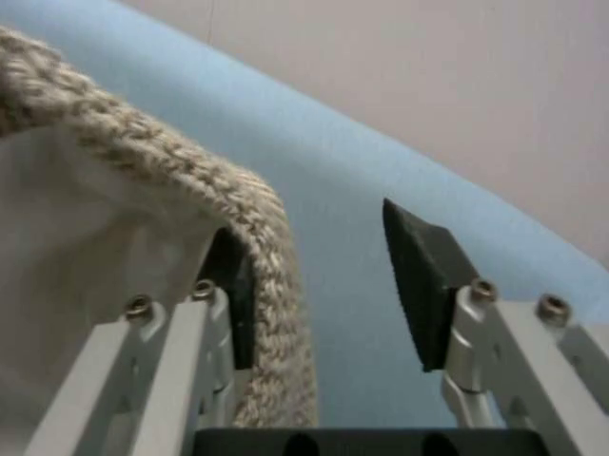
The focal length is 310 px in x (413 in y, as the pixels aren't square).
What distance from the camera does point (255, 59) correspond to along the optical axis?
49.6 centimetres

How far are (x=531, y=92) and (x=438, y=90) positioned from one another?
121mm

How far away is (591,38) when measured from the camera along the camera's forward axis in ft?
1.264

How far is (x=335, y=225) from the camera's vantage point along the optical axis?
394 mm

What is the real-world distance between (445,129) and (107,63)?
48.8 centimetres

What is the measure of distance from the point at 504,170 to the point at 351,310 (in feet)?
0.939

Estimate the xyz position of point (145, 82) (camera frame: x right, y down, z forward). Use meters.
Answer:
(-0.211, -0.149, 0.411)

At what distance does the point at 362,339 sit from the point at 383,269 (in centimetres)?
8.4

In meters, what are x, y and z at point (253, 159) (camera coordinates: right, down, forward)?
(-0.062, -0.068, 0.398)

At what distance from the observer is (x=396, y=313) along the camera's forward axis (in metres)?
0.406

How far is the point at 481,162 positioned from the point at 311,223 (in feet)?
0.918

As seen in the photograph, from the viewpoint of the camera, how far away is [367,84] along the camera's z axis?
0.468 m

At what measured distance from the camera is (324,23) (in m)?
0.453

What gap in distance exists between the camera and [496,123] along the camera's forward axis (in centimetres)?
44.5

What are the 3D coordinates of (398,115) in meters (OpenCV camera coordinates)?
(0.148, -0.132, 0.473)

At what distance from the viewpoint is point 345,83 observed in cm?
47.5

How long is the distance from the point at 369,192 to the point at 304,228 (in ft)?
0.296

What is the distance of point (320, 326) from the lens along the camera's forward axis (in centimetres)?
43.3
